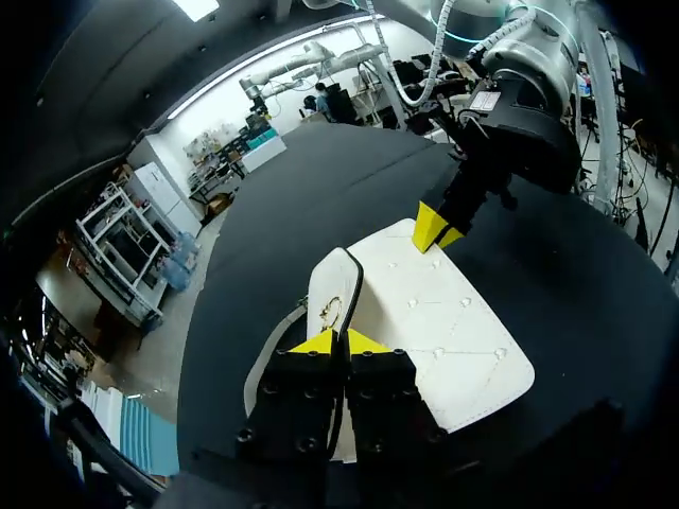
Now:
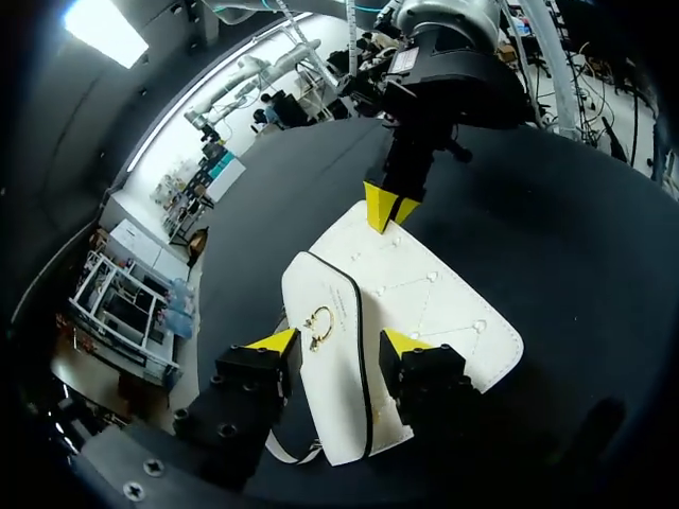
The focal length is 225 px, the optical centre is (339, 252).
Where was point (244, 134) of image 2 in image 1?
[291, 115]
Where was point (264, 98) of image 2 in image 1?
[319, 86]
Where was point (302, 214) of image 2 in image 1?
[339, 210]
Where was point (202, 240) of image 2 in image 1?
[222, 203]
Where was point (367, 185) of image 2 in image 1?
[423, 205]
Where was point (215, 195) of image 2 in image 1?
[249, 165]
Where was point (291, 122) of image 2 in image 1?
[339, 117]
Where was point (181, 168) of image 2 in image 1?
[221, 130]
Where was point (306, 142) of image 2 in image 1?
[354, 141]
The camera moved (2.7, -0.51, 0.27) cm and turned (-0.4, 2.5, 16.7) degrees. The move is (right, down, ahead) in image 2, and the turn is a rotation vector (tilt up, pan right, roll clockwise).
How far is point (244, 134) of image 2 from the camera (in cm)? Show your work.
Same point in image 1: (291, 115)
Lens distortion: too large to triangulate
Depth by eye: about 455.1 cm
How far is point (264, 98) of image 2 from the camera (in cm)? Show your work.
Same point in image 1: (319, 86)
Lens distortion: too large to triangulate
Depth by eye: about 354.4 cm
